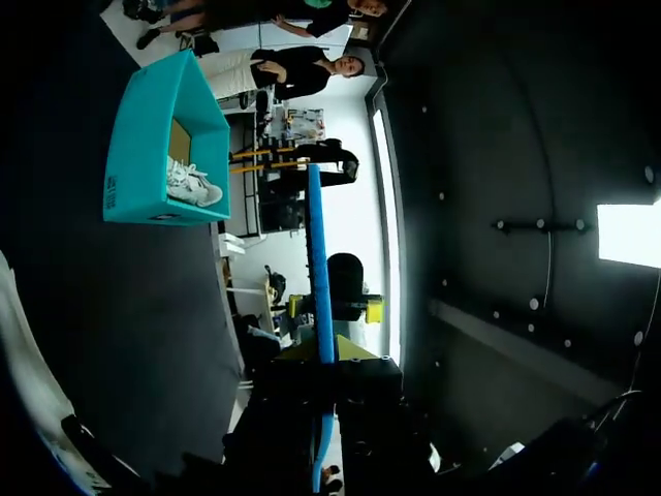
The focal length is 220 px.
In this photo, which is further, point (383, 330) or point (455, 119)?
point (383, 330)

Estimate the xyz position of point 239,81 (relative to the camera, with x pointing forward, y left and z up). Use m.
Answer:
(0.950, 0.554, 1.063)

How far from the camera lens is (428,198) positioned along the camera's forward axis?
305.1 centimetres

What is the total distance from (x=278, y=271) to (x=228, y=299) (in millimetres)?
866

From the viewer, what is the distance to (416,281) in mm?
3171

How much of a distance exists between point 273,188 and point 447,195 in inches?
93.91

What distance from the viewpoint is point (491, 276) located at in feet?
6.895

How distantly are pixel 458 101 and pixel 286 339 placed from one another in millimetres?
4118

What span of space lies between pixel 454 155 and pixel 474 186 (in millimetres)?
555

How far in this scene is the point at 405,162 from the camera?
2965mm

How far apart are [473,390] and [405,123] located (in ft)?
13.958

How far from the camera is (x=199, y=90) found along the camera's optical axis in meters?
0.321

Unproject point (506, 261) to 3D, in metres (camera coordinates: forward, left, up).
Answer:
(1.836, -1.981, -0.097)

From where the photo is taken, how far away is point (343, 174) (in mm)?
2287

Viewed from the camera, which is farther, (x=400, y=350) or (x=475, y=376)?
(x=400, y=350)

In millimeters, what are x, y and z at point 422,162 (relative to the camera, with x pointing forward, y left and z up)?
(2978, -1471, 1412)

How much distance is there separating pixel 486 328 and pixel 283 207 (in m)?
2.780

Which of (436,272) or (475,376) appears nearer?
(475,376)

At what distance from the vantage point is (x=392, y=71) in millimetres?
2607

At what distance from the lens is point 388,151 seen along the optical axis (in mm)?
2871

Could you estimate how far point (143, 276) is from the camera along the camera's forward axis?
12.12 inches
